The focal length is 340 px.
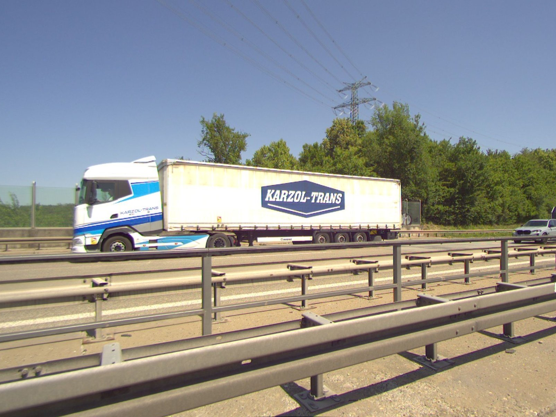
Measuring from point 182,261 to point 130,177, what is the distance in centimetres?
461

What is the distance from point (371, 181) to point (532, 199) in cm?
5280

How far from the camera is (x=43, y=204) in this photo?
20.0m

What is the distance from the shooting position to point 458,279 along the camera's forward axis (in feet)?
22.4

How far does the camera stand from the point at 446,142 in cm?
4708

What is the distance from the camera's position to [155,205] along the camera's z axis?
14.1 metres

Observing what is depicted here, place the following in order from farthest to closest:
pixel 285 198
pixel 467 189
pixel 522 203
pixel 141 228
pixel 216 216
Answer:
pixel 522 203
pixel 467 189
pixel 285 198
pixel 216 216
pixel 141 228

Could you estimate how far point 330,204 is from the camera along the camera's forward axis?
18.1m

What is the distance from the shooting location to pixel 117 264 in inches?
433

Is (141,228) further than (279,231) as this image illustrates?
No

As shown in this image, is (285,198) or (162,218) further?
(285,198)

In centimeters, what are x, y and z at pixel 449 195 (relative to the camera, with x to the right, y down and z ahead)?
(2164, -160, 4216)

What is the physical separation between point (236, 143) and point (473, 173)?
30.2 m

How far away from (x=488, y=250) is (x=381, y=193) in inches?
509

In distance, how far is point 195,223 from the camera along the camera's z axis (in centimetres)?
1479

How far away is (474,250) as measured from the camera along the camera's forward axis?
7637mm

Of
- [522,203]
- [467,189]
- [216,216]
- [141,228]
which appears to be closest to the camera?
[141,228]

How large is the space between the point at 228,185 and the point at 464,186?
3716cm

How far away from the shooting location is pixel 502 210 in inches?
1915

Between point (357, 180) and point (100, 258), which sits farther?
point (357, 180)

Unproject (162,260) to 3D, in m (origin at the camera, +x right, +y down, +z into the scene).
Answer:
(-3.98, 1.74, 12.08)

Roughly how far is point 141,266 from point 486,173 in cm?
4345

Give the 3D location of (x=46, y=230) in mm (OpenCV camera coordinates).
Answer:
(-12879, 1211, 19792)
